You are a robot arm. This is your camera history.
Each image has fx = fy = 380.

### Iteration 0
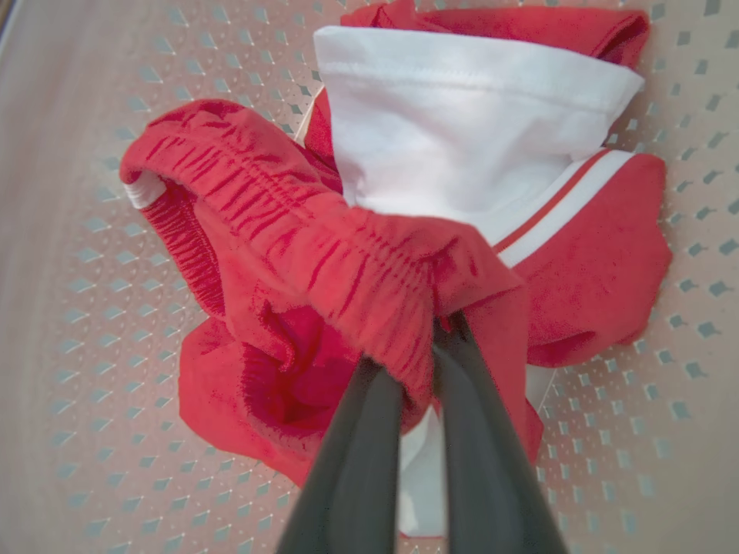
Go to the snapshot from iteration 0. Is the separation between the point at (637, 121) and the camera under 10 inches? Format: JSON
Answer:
{"estimate": true}
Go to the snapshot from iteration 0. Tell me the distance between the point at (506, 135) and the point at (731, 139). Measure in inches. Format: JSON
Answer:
{"estimate_in": 3.0}

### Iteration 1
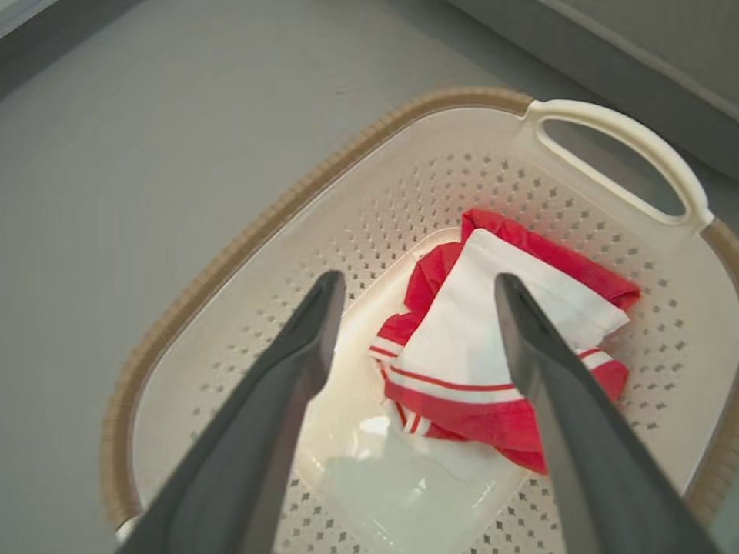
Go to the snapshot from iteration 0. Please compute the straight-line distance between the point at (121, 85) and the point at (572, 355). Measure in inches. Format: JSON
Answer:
{"estimate_in": 8.1}

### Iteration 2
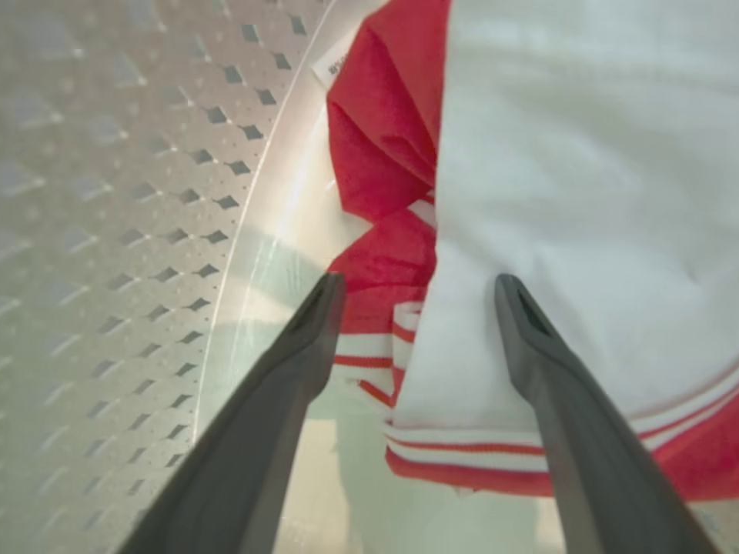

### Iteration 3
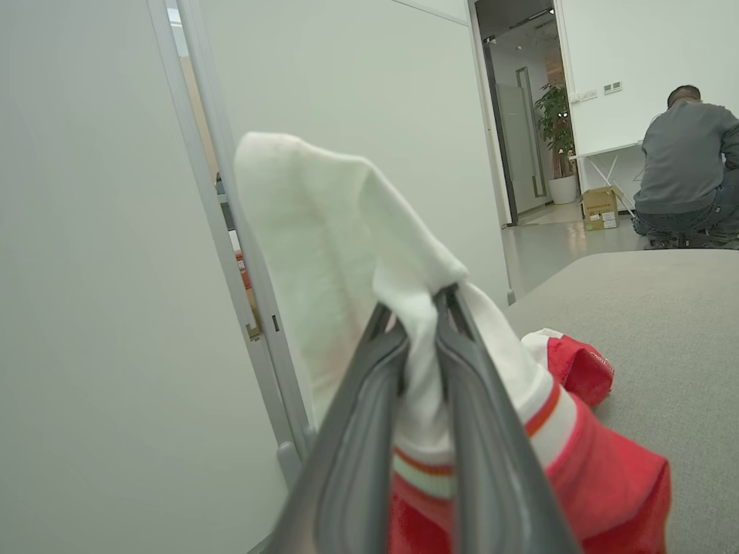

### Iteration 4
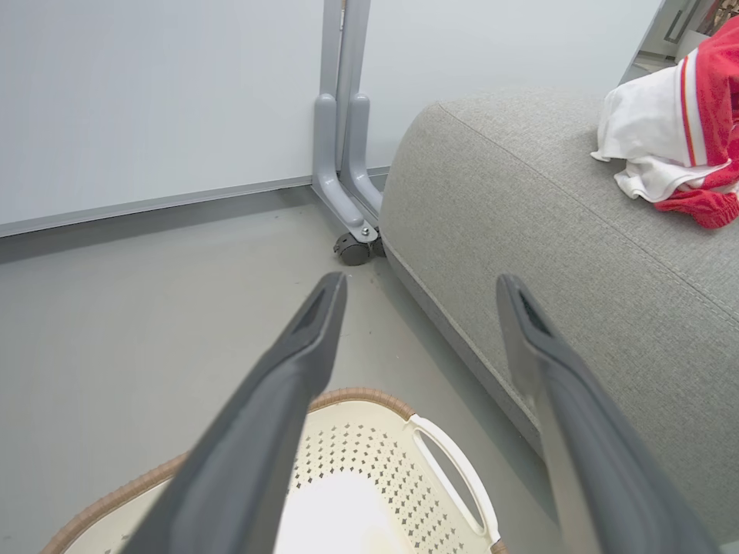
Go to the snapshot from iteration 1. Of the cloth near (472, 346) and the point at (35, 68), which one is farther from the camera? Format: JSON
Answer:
{"estimate": "point at (35, 68)"}
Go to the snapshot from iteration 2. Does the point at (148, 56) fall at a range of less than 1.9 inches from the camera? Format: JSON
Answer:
{"estimate": false}
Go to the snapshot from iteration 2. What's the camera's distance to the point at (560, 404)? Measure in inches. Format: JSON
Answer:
{"estimate_in": 2.7}
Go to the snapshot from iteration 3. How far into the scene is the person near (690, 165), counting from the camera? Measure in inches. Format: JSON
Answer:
{"estimate_in": 60.7}
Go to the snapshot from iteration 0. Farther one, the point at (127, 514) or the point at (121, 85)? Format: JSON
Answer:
{"estimate": "point at (127, 514)"}
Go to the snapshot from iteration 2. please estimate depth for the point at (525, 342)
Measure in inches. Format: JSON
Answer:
{"estimate_in": 3.2}
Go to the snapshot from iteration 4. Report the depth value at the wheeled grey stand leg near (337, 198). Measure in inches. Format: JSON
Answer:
{"estimate_in": 28.3}
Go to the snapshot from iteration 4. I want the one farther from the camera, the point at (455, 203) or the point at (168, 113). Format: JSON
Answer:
{"estimate": "point at (168, 113)"}
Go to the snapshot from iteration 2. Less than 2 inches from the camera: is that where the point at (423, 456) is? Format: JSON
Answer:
{"estimate": false}
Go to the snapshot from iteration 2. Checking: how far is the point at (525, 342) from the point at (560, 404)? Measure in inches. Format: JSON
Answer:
{"estimate_in": 0.6}
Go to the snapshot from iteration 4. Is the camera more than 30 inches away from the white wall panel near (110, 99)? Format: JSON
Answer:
{"estimate": false}
